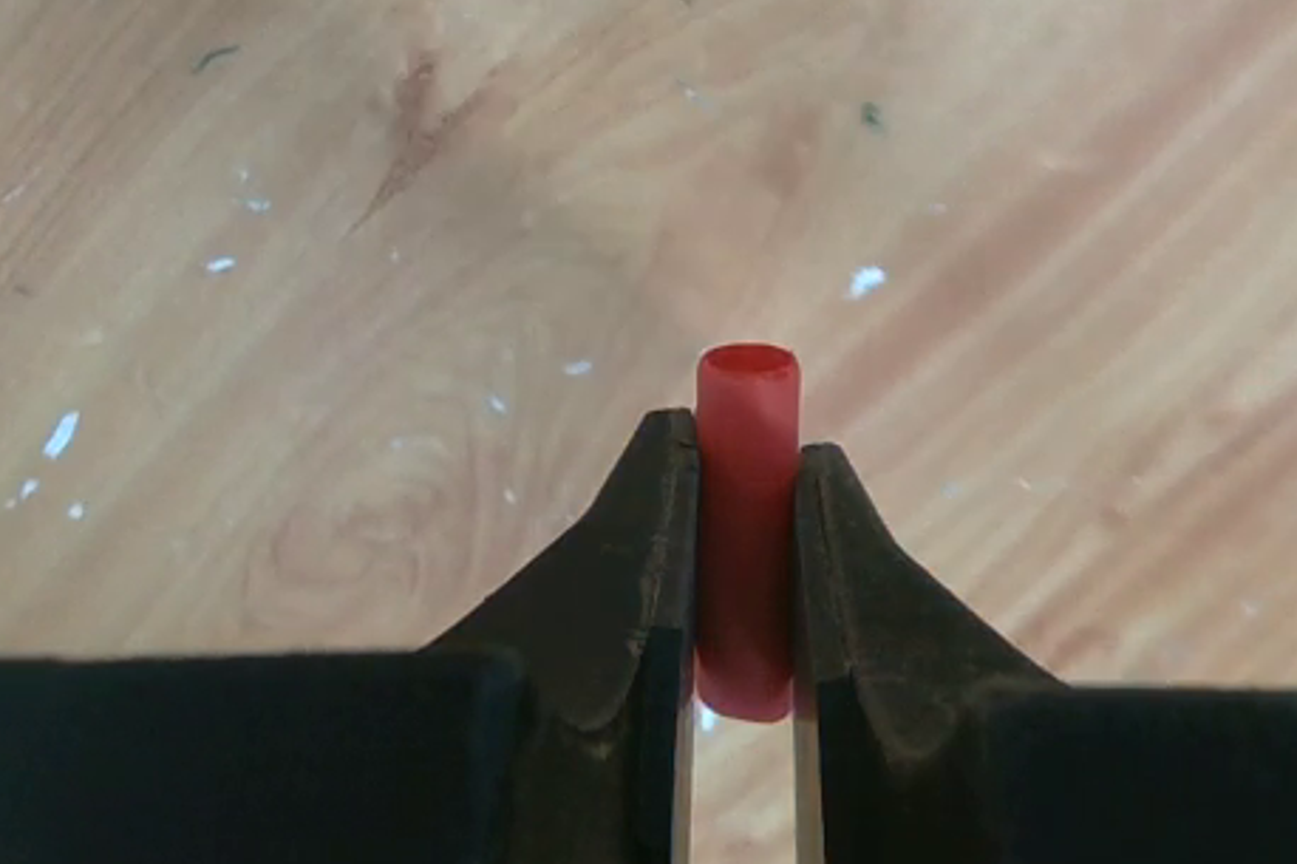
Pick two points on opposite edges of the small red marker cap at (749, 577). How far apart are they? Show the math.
Real size ≈ 3.8 cm
Opposite edges: (749, 344), (749, 720)
Size in the image = 720 − 344 = 376 px
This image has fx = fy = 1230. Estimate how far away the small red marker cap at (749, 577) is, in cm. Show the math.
Depth = focal length × real size ÷ size in the image = 1230 × 3.8 ÷ 376 = 12.4 cm
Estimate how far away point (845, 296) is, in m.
0.191
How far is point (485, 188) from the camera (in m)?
0.179
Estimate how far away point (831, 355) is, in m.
0.194
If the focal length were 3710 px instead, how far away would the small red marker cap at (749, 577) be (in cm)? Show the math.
Depth = focal length × real size ÷ size in the image = 3710 × 3.8 ÷ 376 = 37.5 cm
